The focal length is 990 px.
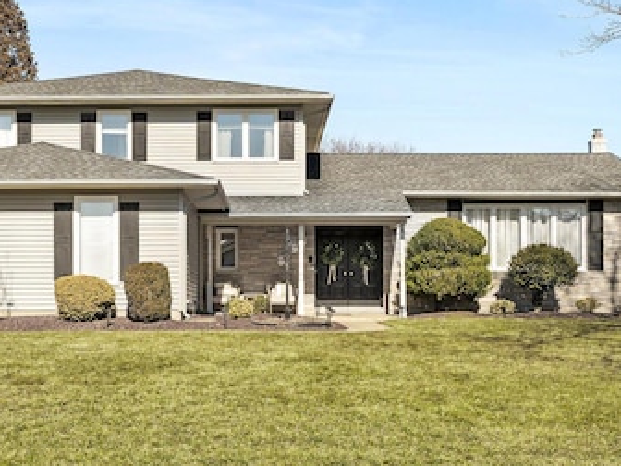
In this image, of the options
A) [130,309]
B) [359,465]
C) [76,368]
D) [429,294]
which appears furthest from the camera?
[429,294]

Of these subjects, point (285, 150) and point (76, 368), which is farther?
point (285, 150)

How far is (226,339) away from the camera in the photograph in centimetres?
1719

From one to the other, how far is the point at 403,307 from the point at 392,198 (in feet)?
9.80

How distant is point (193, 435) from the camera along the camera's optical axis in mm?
10397

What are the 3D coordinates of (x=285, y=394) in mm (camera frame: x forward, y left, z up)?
(12379, 317, -2019)

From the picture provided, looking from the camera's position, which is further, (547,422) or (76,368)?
(76,368)

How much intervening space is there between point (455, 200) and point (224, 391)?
15.0 m

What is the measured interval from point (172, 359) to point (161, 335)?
307cm

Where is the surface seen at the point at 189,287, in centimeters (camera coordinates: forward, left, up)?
(2260, 279, -125)

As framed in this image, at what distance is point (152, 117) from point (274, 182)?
11.6 ft

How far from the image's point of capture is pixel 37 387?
12760mm

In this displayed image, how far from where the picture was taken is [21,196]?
21.4m

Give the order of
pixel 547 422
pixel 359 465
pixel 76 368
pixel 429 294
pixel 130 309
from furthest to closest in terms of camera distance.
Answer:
1. pixel 429 294
2. pixel 130 309
3. pixel 76 368
4. pixel 547 422
5. pixel 359 465

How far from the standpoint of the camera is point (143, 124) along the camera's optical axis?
81.8ft

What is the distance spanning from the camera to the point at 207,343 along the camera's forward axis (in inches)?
653

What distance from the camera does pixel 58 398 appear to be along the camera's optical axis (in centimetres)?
1210

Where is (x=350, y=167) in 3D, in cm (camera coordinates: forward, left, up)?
(2921, -117, 195)

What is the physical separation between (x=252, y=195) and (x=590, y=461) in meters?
16.2

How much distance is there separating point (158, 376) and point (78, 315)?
707cm

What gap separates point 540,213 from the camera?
2664cm

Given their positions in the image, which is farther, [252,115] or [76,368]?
[252,115]

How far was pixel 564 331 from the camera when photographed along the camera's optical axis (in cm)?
1962
